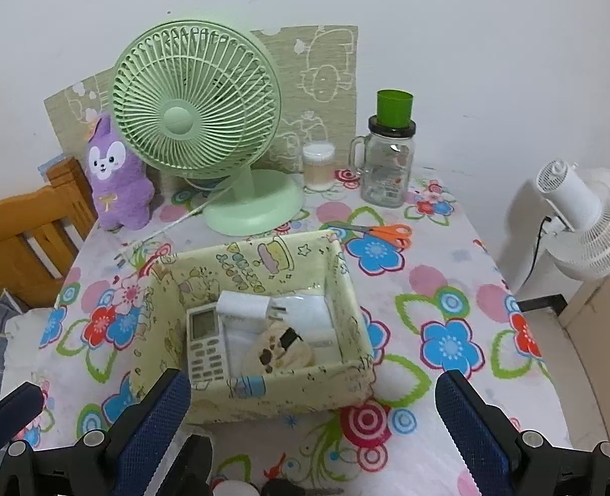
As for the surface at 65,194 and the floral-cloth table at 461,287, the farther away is the surface at 65,194.
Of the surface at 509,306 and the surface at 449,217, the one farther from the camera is the surface at 449,217.
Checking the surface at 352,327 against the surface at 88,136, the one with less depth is the surface at 352,327.
